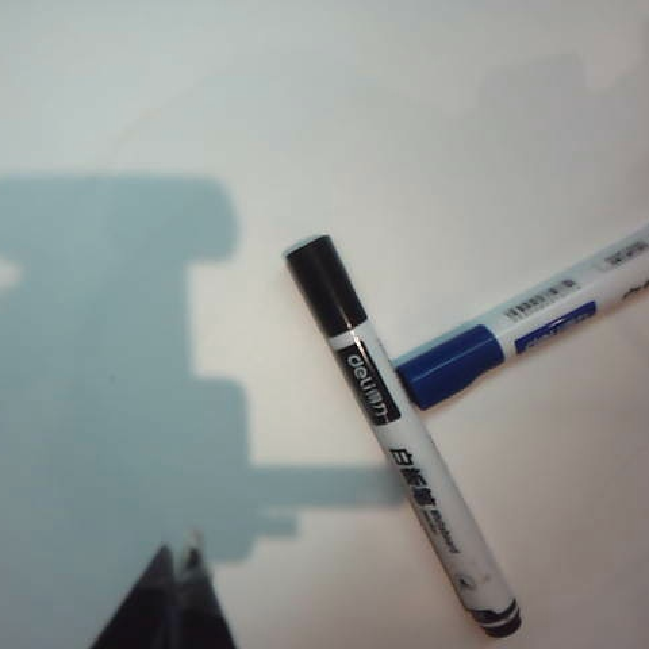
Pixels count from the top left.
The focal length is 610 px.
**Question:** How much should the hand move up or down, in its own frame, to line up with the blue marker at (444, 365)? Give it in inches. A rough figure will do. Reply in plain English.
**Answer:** The gripper's vertical error to the blue marker at (444, 365), expressed in its own frame, is 1 in down.

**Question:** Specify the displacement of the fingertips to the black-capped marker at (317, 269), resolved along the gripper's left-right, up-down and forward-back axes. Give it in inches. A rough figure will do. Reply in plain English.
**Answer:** You'd move 1 in to the right, 0 in up and 5 in forward.

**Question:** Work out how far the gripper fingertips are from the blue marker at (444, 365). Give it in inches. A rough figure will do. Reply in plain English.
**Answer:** About 5 in straight-line.

